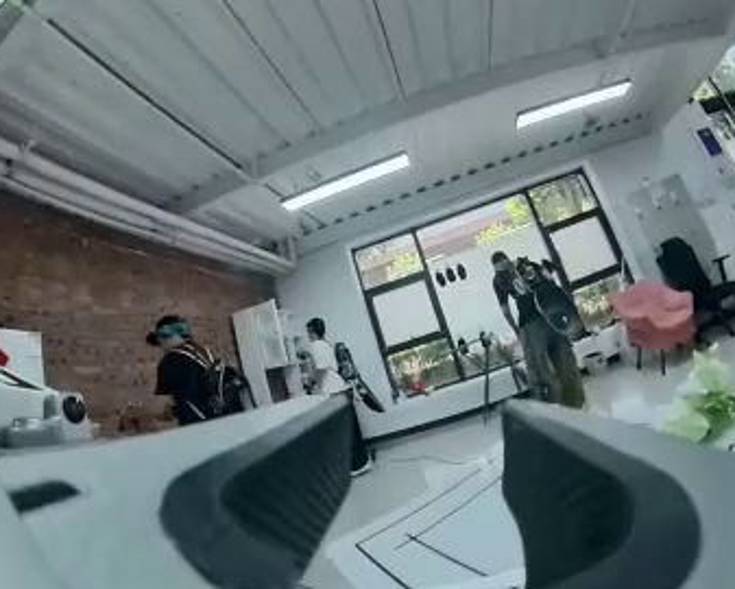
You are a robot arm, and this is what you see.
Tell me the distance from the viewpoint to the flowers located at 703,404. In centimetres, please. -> Close to 33 cm.
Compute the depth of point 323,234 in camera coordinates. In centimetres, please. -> The camera is 448 cm from point 323,234.
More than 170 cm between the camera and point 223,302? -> Yes
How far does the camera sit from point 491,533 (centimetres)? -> The camera is 43 cm from point 491,533.
